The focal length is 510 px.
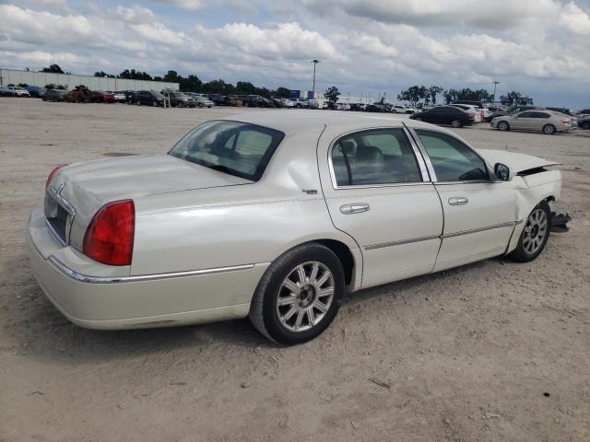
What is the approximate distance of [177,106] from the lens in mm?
49969

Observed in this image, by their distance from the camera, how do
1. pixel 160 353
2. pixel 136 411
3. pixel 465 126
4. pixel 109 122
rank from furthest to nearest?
pixel 465 126 > pixel 109 122 > pixel 160 353 > pixel 136 411

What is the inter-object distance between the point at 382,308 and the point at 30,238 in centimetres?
268

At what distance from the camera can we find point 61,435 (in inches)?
99.4

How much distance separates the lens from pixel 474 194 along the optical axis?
4.39 meters

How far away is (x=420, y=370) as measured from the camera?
3.25 m

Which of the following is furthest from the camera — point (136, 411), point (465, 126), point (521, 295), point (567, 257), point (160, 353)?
point (465, 126)

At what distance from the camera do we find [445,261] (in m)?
4.28

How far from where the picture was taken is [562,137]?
28156 mm

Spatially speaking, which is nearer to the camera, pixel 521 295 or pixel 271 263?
pixel 271 263

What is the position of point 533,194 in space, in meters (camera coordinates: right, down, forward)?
(2.38, -0.26, 5.06)

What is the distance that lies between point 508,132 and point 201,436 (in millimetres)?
32351

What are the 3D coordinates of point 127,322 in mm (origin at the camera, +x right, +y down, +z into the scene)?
(-958, 583, 2898)

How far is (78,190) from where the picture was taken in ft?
10.5

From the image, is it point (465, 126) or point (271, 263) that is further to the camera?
point (465, 126)

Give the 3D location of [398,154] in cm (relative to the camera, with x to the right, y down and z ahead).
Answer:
(83, -54, 405)

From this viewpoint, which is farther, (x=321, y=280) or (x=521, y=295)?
(x=521, y=295)

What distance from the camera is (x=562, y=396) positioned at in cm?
304

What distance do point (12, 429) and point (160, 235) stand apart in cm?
121

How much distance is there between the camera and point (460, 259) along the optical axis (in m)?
4.41

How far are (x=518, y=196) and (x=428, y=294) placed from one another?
1.35 meters

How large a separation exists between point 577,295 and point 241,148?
10.8 ft

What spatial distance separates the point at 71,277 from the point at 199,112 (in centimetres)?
3781
